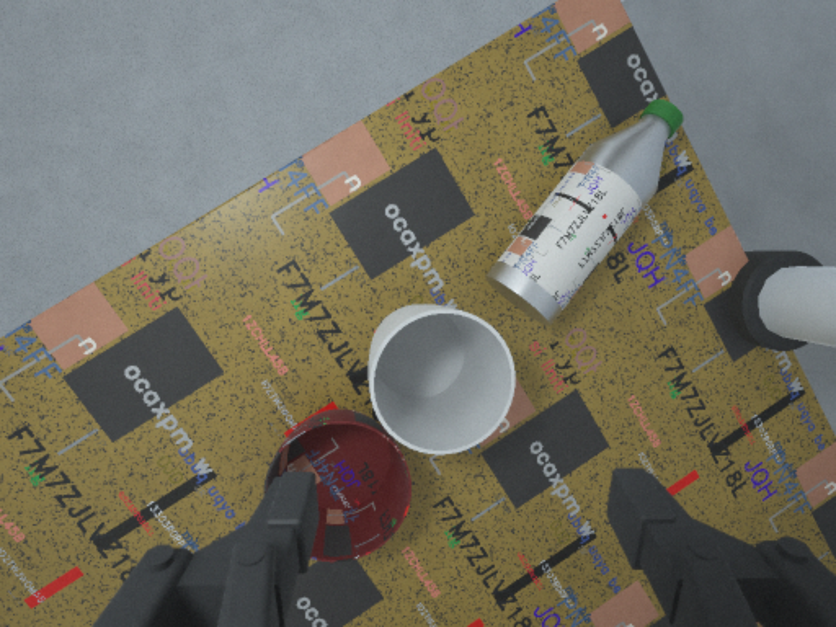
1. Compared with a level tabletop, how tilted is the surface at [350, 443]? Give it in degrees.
0 deg
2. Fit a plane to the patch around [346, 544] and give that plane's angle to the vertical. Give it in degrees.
5 deg
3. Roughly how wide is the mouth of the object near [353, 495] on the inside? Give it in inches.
4.0 in
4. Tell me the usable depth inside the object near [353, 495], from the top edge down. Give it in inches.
2.4 in
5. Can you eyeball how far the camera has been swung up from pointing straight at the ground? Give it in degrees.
10 deg
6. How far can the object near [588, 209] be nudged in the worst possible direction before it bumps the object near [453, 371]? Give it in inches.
1.4 in
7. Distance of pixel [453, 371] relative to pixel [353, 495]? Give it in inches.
5.3 in
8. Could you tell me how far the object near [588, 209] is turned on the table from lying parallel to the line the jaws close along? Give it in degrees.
51 deg
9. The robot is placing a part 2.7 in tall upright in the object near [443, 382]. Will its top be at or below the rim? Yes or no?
Yes
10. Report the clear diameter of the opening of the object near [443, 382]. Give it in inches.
3.5 in
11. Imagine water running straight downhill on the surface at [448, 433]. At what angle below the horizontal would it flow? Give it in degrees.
88 deg
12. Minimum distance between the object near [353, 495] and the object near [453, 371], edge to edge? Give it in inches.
0.5 in
